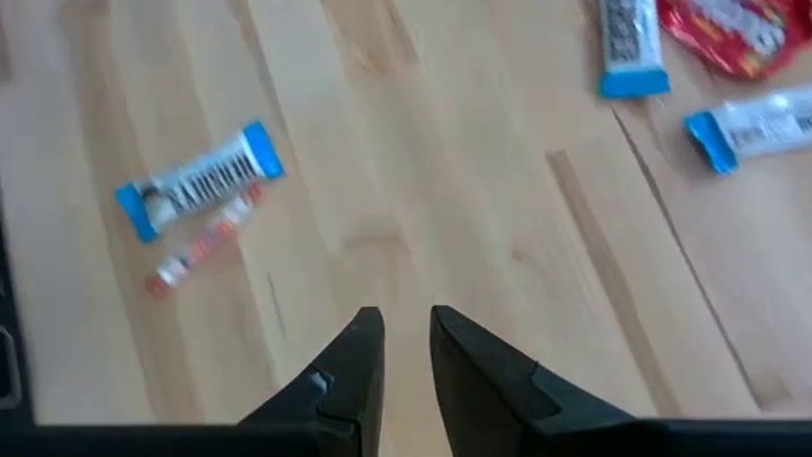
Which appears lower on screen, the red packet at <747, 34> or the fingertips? the fingertips
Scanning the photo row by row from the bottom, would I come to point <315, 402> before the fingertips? yes
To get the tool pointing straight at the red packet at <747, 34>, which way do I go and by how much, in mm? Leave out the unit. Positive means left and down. -187, -78
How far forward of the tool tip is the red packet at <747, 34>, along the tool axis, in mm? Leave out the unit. 171
